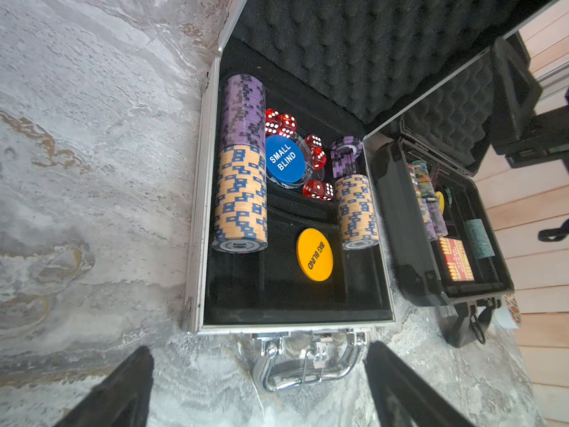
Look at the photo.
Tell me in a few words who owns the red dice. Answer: Can't tell from the photo.
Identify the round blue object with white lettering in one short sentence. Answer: It is a small blind button for poker.
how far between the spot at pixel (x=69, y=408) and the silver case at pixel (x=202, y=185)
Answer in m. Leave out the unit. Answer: 0.133
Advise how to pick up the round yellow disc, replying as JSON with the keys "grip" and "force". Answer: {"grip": "pinch it by opposite edges", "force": "light"}
